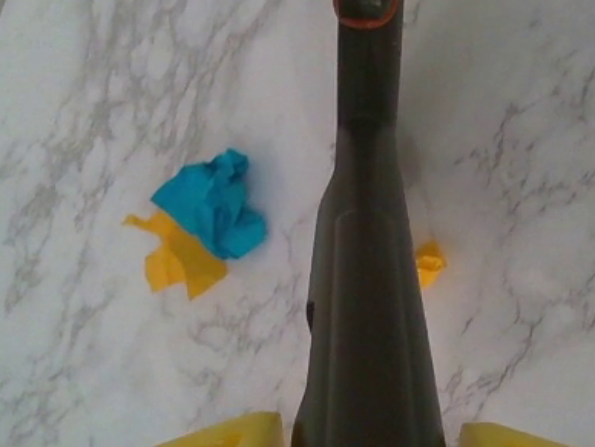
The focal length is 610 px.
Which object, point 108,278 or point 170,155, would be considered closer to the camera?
point 170,155

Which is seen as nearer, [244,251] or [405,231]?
[405,231]

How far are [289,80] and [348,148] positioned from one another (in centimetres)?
18.2

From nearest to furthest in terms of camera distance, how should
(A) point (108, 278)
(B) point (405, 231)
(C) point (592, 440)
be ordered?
(B) point (405, 231)
(C) point (592, 440)
(A) point (108, 278)

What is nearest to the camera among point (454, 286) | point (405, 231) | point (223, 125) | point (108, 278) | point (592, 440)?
point (405, 231)

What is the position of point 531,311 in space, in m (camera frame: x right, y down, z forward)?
(0.095, 0.036, 0.236)

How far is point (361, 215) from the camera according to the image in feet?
0.391

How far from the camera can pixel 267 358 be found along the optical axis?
327 millimetres

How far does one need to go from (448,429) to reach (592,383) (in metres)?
0.068

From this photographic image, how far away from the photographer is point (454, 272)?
25.8 centimetres

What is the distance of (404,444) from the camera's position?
77 mm

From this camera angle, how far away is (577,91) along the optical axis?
22.5 cm

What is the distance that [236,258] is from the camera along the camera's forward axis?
1.088 ft

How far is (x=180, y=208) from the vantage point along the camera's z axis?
32.5cm

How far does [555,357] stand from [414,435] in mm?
175

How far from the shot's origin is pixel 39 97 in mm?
477

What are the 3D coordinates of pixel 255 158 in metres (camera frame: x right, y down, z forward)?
(-0.022, -0.035, 0.335)

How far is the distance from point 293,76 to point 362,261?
228 millimetres

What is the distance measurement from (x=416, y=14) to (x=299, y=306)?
154mm

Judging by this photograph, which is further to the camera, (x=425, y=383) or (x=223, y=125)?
(x=223, y=125)

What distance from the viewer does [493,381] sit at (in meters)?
0.246

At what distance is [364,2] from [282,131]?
0.591 feet

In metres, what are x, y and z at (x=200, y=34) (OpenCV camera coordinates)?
(-0.057, -0.112, 0.365)
